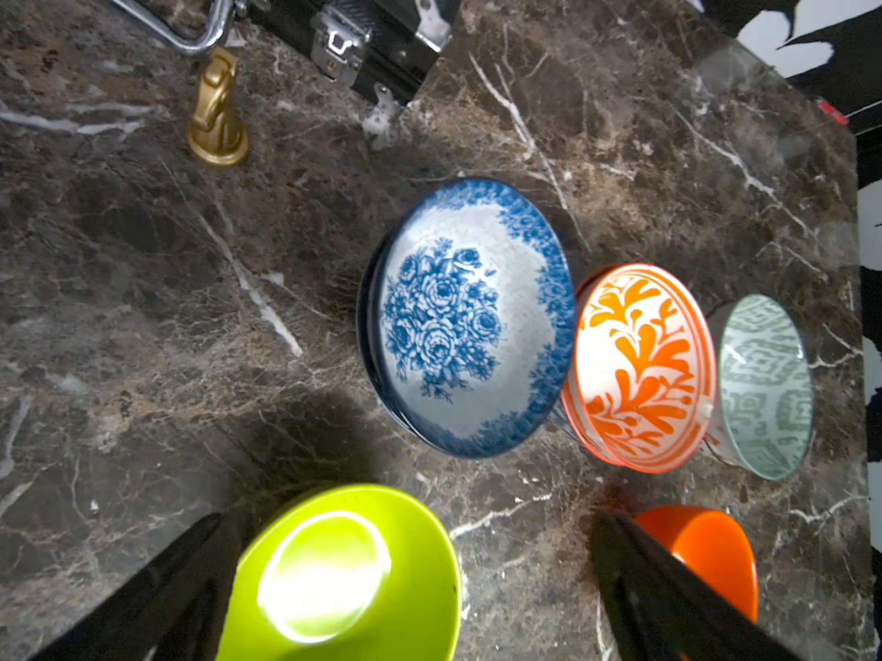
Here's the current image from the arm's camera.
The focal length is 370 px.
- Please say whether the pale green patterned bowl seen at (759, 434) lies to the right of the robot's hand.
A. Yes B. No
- A
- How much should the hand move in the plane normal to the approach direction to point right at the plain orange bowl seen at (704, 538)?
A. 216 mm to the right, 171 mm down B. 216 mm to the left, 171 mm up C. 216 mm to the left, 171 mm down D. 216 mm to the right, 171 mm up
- A
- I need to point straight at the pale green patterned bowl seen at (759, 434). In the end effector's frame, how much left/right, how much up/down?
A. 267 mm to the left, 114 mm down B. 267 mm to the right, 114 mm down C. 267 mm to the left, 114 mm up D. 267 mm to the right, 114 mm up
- B
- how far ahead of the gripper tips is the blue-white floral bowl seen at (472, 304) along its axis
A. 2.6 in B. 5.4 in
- B
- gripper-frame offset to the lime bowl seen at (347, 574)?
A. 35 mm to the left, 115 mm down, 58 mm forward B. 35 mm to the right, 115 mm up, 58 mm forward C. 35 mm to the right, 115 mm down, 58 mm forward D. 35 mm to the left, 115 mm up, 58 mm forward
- A
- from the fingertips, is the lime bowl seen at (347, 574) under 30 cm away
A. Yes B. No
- A
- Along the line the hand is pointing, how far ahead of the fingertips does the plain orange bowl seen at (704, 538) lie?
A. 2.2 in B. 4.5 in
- B
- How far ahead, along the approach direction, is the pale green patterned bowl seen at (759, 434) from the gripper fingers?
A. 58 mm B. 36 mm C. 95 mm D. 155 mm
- D
